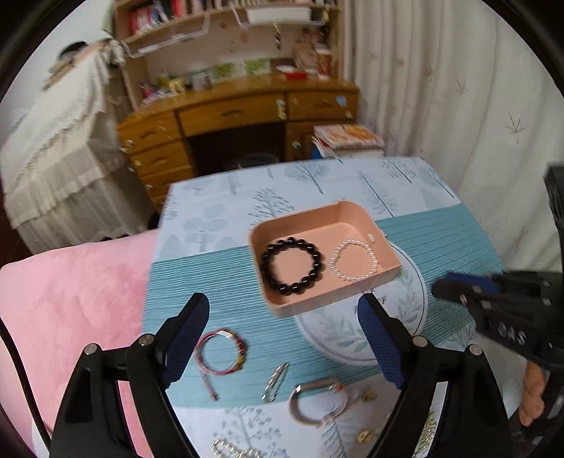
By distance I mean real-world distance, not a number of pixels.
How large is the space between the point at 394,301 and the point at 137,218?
1323 millimetres

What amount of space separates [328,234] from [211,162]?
1108 mm

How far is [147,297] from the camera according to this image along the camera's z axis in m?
0.285

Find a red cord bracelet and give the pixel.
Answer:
(220,349)

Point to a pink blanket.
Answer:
(71, 299)

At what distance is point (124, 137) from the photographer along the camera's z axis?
2.511 feet

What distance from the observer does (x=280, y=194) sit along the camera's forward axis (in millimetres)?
406

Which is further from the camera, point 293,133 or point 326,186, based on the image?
point 293,133

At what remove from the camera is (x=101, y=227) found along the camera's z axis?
1.043 metres

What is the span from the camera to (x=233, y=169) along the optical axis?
1211 millimetres

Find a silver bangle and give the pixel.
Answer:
(314, 402)

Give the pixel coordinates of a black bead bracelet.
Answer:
[291, 266]

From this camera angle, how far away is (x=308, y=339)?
0.798 ft

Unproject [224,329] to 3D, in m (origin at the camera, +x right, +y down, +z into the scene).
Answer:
(-0.071, 0.114, 0.250)

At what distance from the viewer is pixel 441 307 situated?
24.6 centimetres

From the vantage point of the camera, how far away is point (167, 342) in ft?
0.232

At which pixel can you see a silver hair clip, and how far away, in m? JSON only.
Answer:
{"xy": [275, 382], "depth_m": 0.211}

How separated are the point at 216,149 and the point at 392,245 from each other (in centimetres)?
122.1

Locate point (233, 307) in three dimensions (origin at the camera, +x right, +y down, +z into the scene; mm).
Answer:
(-63, 91, 274)

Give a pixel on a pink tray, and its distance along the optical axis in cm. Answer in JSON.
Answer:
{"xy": [317, 303], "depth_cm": 25.3}

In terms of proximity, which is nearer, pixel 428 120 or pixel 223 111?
pixel 428 120

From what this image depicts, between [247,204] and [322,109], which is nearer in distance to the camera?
[247,204]

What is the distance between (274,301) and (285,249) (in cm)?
8.6
